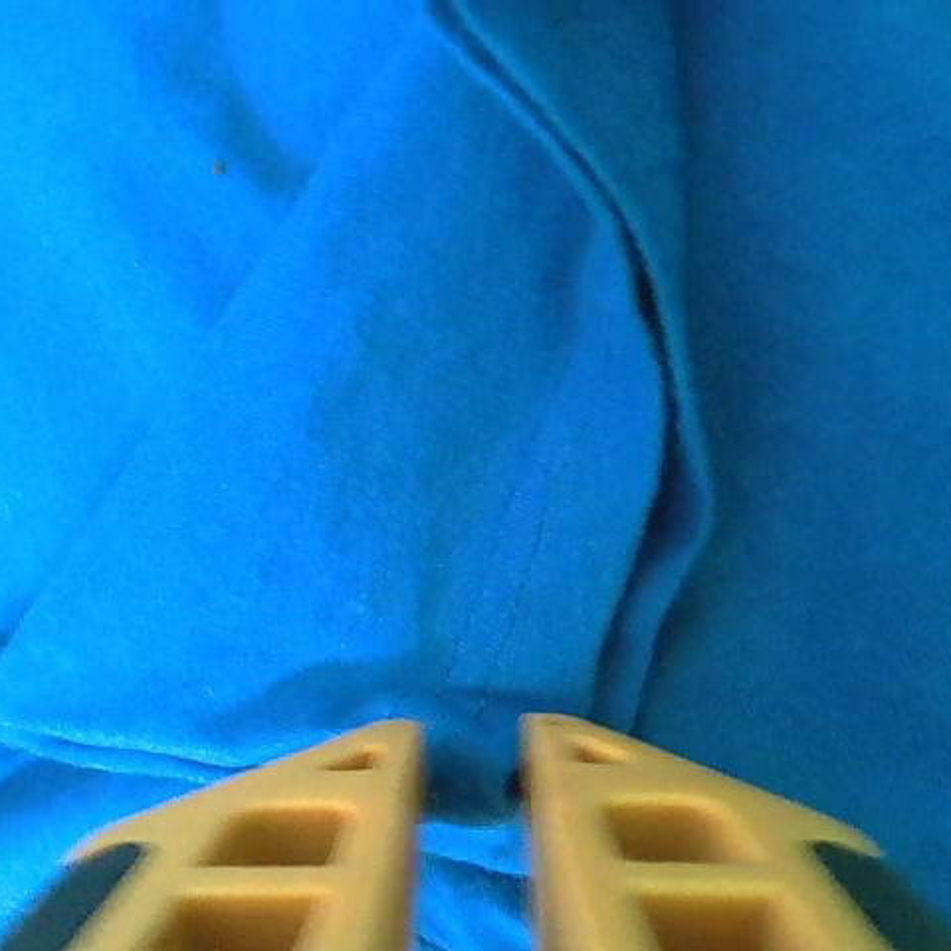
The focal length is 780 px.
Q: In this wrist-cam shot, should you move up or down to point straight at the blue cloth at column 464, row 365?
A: up
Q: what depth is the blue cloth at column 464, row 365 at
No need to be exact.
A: 10 centimeters
